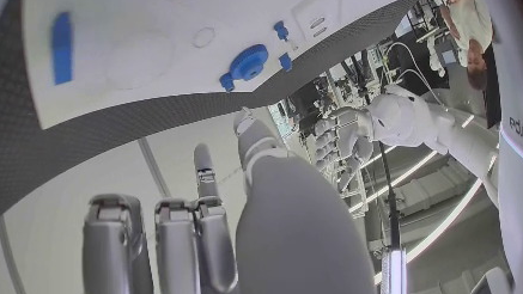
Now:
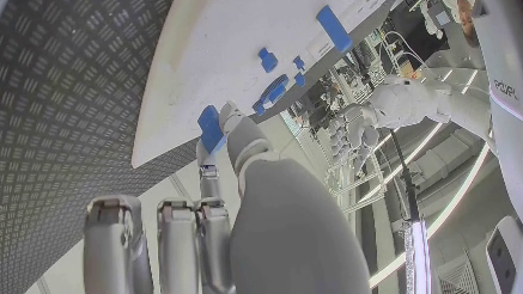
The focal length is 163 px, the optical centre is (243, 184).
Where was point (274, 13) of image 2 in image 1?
out of view
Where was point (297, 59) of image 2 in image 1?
[279, 25]
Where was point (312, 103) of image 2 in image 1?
[305, 107]
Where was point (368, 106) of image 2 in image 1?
[364, 114]
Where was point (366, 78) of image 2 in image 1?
[364, 90]
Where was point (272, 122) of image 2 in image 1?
[258, 114]
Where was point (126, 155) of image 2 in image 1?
[35, 108]
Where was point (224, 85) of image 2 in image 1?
[156, 24]
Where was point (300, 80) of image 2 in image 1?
[287, 64]
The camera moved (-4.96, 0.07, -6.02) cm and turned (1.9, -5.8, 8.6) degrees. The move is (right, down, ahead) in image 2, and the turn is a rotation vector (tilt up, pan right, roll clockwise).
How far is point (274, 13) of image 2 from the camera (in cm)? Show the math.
Match in image 1: out of view, so can't triangulate
Depth ≈ 8.5 cm
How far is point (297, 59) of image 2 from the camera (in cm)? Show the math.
Match in image 1: (279, 25)
Lens distortion: too large to triangulate
Depth ≈ 22.6 cm
